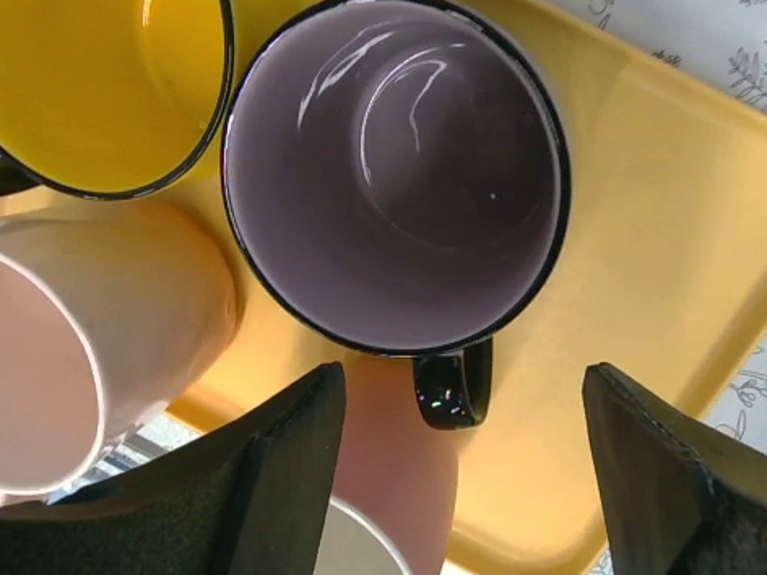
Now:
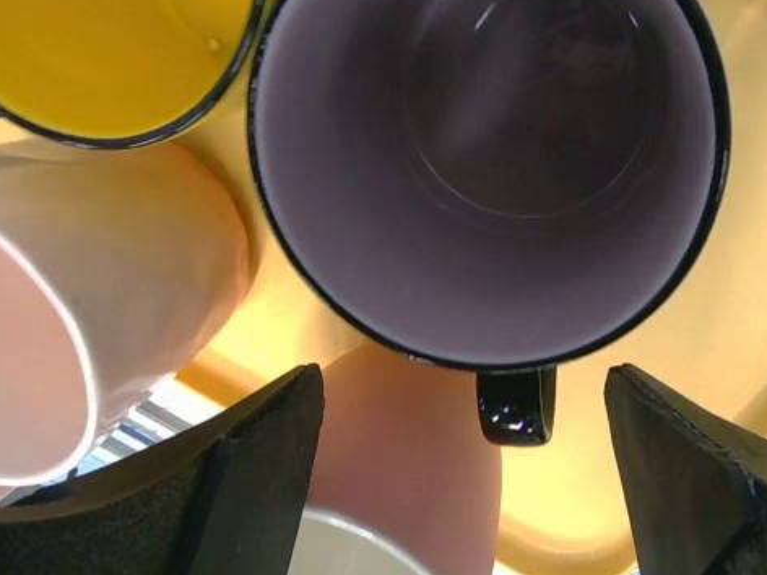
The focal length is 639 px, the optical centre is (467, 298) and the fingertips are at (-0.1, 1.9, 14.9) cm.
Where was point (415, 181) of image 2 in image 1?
[366, 222]
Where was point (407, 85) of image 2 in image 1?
[352, 142]
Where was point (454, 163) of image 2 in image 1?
[400, 208]
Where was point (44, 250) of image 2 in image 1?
[66, 286]
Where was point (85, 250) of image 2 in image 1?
[98, 287]
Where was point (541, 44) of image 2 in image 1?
[461, 109]
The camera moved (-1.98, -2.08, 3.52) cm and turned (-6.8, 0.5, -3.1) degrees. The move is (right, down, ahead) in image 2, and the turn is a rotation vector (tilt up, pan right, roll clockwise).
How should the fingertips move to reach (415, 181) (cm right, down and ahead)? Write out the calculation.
In image 1: (366, 222)
Lens distortion: small
With the camera's turn undone = (366, 222) rotated by (6.8, -0.5, 3.1) degrees = (364, 138)
Disparity in x = 364 - 415 = -51 px
Pixels from centre = 364 - 467 = -103 px
Depth = (focal length * move right - pixels from centre * move ahead) / disparity = (639 * (-1.98) - (-103) * 3.52) / (-51) = (-1265.22 - (-362.56)) / (-51) = -902.66 / (-51) = 17.7 cm
Right of the camera = (x - centre x) * depth / focal length = (415 - 467) * 17.7 / 639 = -1.4 cm
Down from the camera = (y - centre y) * depth / focal length = (181 - 298) * 17.7 / 639 = -3.2 cm
From the fingertips = (right, down, depth) - fingertips = (-1.4, -3.2, 17.7) - (-0.1, 1.9, 14.9) = (-1.3, -5.1, 2.8) cm
Between the fingers? no
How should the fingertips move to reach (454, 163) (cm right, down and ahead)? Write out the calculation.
In image 1: (400, 208)
Lens distortion: small
With the camera's turn undone = (400, 208) rotated by (6.8, -0.5, 3.1) degrees = (400, 125)
Disparity in x = 400 - 454 = -54 px
Pixels from centre = 400 - 467 = -67 px
Depth = (focal length * move right - pixels from centre * move ahead) / disparity = (639 * (-1.98) - (-67) * 3.52) / (-54) = (-1265.22 - (-235.84)) / (-54) = -1029.38 / (-54) = 19.1 cm
Right of the camera = (x - centre x) * depth / focal length = (454 - 467) * 19.1 / 639 = -0.4 cm
Down from the camera = (y - centre y) * depth / focal length = (163 - 298) * 19.1 / 639 = -4.0 cm
From the fingertips = (right, down, depth) - fingertips = (-0.4, -4.0, 19.1) - (-0.1, 1.9, 14.9) = (-0.3, -5.9, 4.2) cm
Between the fingers? no
